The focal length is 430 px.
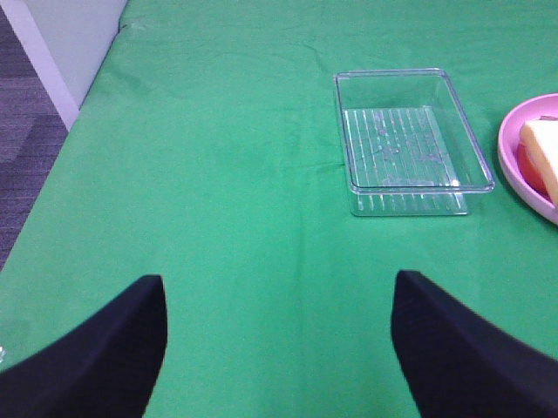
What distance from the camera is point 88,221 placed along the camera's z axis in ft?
1.468

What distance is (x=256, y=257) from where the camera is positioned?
41.5 centimetres

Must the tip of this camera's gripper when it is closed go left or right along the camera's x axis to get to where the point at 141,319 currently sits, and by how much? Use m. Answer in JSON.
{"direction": "left", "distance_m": 0.031}

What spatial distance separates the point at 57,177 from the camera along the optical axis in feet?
1.602

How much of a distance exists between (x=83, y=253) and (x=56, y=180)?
0.369 ft

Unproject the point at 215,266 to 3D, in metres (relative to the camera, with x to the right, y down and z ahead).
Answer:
(-0.059, 0.072, 0.410)

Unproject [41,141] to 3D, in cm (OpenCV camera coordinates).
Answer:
(-90.3, -18.6, 166.2)

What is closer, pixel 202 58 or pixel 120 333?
pixel 120 333

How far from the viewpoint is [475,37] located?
65.8cm

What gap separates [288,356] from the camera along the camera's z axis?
1.161ft

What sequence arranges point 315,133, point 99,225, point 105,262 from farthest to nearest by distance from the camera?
point 315,133
point 99,225
point 105,262

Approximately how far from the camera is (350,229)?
43.4 cm

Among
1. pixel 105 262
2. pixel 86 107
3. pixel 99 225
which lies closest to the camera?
pixel 105 262

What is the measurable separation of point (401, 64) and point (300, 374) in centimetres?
45.5

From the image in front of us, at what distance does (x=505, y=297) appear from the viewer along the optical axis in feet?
1.256

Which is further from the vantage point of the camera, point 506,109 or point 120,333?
point 506,109

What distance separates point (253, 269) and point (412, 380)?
1.002ft

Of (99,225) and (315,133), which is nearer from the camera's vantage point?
(99,225)

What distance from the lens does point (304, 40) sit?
66.5 cm

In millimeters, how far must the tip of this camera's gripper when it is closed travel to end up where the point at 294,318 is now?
267

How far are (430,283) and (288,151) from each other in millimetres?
406

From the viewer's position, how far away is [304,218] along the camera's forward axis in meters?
0.444

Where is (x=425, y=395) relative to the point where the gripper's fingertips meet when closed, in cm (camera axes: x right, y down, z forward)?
(3.4, 1.6, -2.1)

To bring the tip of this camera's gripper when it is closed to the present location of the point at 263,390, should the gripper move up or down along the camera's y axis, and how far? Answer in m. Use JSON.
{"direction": "down", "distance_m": 0.125}

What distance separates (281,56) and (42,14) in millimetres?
309

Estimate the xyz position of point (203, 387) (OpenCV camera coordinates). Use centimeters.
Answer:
(-5.8, 15.5, 34.1)

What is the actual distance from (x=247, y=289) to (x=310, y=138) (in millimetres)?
211
